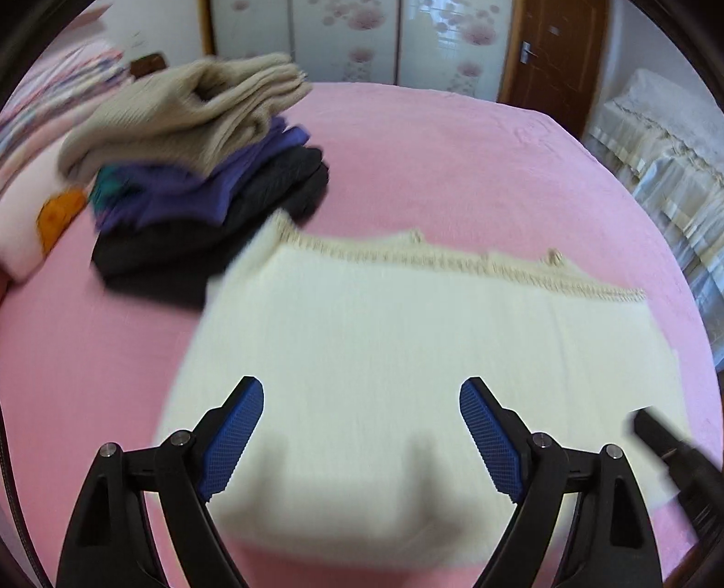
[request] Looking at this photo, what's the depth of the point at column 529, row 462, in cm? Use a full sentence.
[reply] The z-distance from the camera to the point at column 529, row 462 is 6.0 centimetres.
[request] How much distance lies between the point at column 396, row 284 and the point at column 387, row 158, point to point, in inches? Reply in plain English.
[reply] Straight-line distance, the point at column 396, row 284 to the point at column 387, row 158: 12.3 inches.
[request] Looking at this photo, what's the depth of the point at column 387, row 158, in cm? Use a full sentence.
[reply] The point at column 387, row 158 is at a depth of 47.7 centimetres.
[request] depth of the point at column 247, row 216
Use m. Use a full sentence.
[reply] Measured from the camera, the point at column 247, row 216 is 0.266 metres away.
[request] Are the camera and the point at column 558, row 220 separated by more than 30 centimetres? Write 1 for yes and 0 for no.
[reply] 1
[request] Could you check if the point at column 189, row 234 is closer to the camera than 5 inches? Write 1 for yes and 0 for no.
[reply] 0
